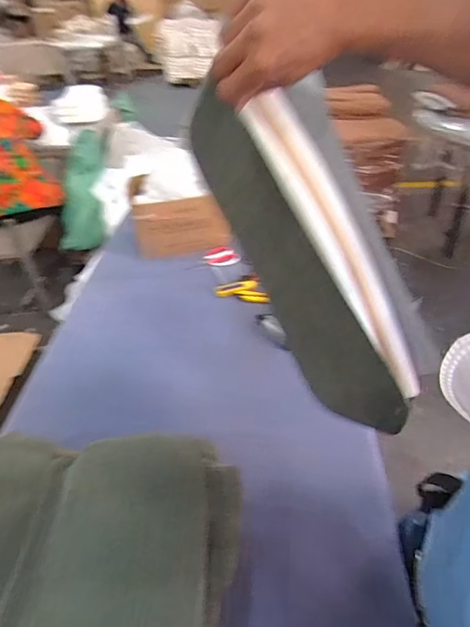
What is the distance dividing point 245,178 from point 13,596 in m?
0.549

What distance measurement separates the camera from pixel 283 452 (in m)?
0.850

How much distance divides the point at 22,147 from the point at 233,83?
2.364 m

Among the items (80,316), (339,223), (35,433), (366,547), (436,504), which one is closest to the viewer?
(339,223)

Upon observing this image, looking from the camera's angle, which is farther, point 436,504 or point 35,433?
point 35,433

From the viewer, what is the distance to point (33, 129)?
232.5 cm

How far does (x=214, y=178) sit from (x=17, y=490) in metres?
0.511

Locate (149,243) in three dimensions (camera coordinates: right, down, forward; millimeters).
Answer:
(-284, -234, 1416)

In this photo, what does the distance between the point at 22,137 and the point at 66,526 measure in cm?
233.3

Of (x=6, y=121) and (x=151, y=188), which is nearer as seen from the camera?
(x=151, y=188)

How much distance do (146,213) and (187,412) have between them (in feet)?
2.260

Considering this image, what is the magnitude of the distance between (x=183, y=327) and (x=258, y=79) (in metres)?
0.827

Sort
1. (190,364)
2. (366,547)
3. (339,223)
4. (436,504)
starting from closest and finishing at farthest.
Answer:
(339,223)
(436,504)
(366,547)
(190,364)

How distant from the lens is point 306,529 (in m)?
0.696

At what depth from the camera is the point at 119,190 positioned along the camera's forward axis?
2.588 m

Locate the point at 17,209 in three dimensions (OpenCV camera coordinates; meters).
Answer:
(-1.234, -0.590, 2.407)

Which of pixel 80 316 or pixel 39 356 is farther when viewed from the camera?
pixel 39 356

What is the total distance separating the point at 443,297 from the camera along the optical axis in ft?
7.678

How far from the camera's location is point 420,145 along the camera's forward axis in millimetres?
2370

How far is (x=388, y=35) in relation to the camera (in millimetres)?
358

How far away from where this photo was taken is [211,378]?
1007 mm

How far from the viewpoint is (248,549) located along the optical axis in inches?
25.79

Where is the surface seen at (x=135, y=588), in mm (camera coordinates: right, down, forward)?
(-113, 312, 482)
